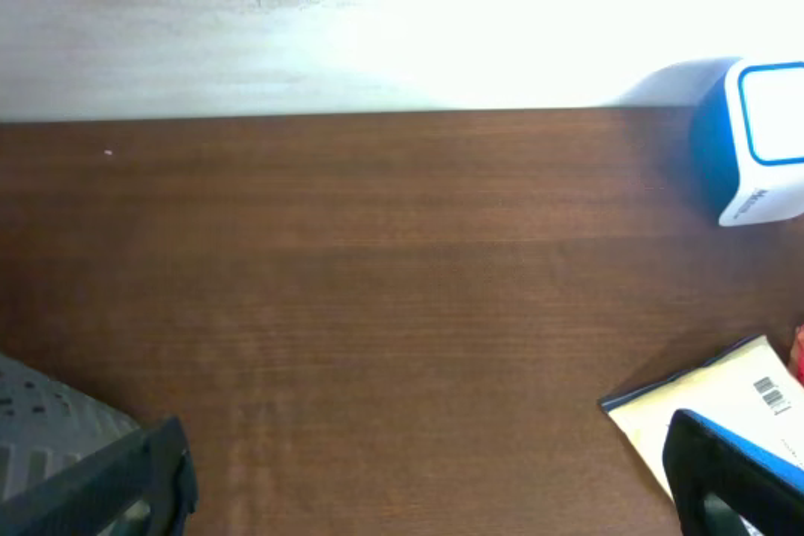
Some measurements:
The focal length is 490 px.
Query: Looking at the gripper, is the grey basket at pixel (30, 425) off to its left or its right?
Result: Left.
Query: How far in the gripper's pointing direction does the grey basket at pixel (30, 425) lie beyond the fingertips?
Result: 3.6 in.
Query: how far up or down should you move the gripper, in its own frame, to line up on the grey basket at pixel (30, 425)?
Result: 3.4 in down.
